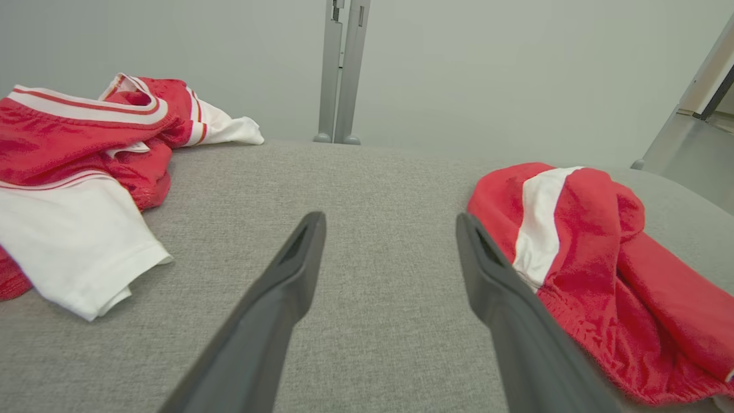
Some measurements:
the garment at pixel (594, 255) depth (from camera):
22.2 cm.
point (634, 63) depth value:
78.1 cm.
point (581, 60) compared to point (413, 300), nearer:
Point (413, 300).
spatial distance the garment at pixel (594, 255) to point (349, 84):
58.6 cm.
point (664, 45) z-depth:
76.5 cm.
d(point (664, 45), point (571, 310)):
96.7 cm.
